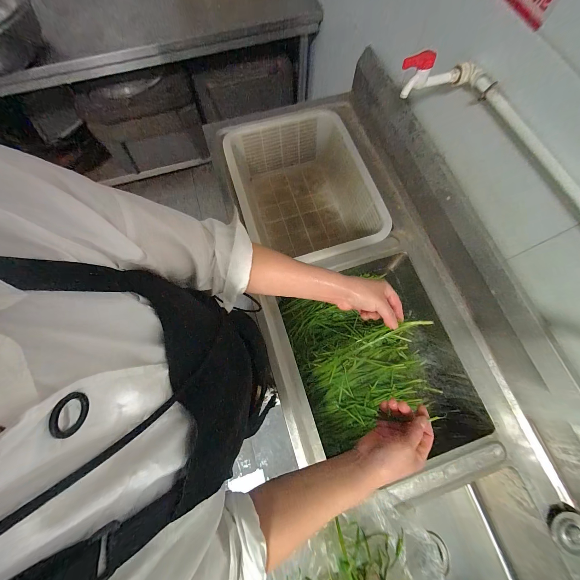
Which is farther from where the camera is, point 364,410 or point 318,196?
point 318,196

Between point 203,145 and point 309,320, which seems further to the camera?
point 203,145

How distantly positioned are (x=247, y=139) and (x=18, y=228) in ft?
4.032

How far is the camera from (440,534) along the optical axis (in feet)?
2.791

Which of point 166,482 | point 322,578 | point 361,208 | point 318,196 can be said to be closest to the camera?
point 166,482

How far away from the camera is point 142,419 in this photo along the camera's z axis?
18.8 cm

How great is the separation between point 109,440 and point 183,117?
2361 millimetres

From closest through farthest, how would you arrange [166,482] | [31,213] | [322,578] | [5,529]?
1. [5,529]
2. [31,213]
3. [166,482]
4. [322,578]

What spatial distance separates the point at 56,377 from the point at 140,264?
0.369 feet

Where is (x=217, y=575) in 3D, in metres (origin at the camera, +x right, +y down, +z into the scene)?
(-0.080, 0.315, 0.274)

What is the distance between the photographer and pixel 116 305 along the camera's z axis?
195mm

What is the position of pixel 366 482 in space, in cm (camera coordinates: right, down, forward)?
(10.7, 26.8, 34.5)

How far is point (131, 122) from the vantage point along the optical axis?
1860 millimetres

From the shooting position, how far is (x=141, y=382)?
0.623 feet

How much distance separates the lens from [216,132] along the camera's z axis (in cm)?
117.5

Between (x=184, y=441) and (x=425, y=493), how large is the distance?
65.3 centimetres

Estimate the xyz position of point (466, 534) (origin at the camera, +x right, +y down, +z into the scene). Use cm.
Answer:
(59.0, 81.7, 82.7)

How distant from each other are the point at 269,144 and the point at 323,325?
93.2 centimetres

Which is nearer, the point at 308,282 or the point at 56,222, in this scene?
the point at 56,222

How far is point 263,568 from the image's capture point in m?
0.293

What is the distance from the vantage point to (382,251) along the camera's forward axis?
80.5 centimetres

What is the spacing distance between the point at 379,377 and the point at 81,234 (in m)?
0.823

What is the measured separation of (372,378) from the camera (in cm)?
79.7
